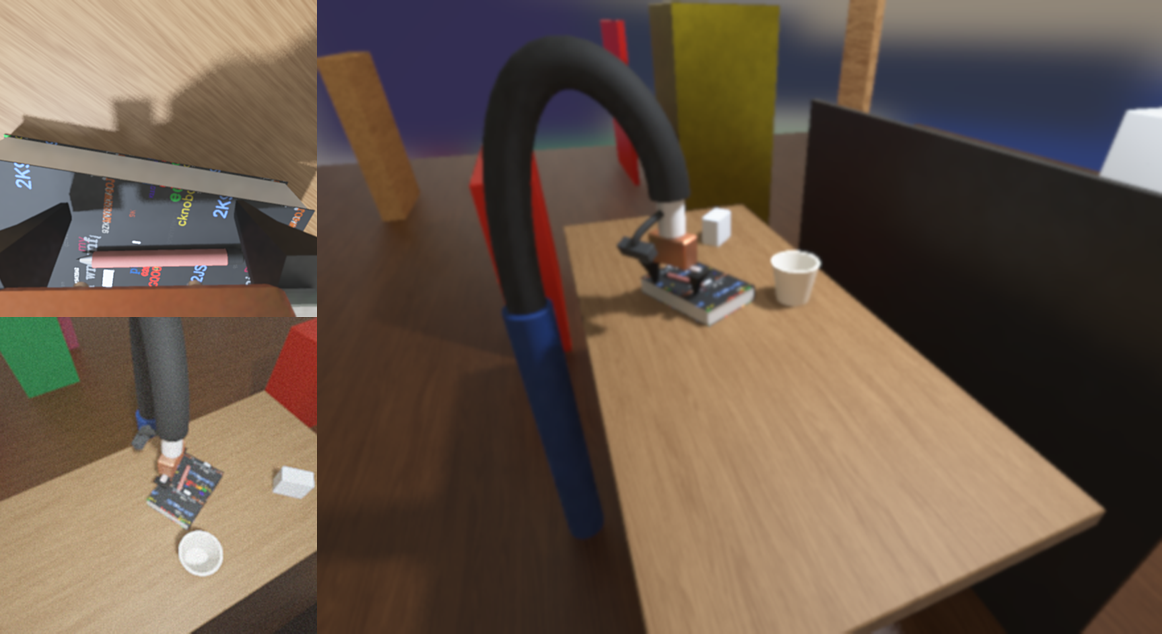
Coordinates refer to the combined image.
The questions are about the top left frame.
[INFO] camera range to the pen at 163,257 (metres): 0.133
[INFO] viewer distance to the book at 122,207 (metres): 0.128
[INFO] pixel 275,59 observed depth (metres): 0.121
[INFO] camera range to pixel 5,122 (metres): 0.144
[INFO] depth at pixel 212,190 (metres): 0.129
